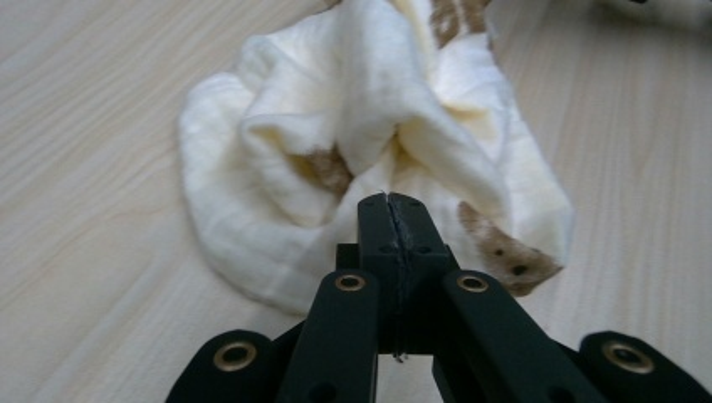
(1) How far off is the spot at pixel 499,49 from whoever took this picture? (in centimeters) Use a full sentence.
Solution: The camera is separated from the spot at pixel 499,49 by 20.8 cm.
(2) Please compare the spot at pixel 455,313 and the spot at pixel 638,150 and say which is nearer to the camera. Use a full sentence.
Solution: Between the spot at pixel 455,313 and the spot at pixel 638,150, the lens is nearest to the spot at pixel 455,313.
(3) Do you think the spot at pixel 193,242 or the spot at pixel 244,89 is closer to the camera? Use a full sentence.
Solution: Checking the spot at pixel 193,242 against the spot at pixel 244,89, the one with less depth is the spot at pixel 193,242.
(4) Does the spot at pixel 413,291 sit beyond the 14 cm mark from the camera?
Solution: no
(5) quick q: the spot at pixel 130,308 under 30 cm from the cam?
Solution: yes
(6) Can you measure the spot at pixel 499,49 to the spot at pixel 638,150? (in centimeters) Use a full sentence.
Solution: The Euclidean distance from the spot at pixel 499,49 to the spot at pixel 638,150 measures 9.0 cm.
